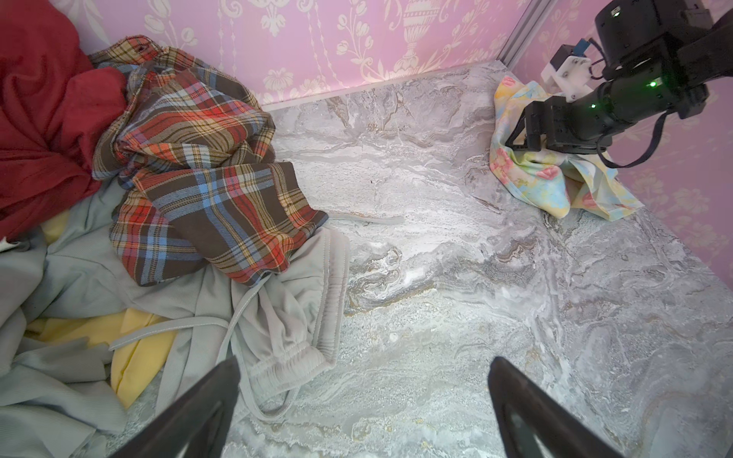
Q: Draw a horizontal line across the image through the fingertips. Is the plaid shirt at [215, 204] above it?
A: yes
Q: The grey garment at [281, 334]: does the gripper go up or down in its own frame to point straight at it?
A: down
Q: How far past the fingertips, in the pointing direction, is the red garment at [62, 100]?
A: 22.4 cm
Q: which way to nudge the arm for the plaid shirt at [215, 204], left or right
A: left
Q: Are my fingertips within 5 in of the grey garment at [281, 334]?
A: no
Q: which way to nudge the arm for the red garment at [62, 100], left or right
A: left
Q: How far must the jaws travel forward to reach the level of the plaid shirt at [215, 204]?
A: 16.9 cm
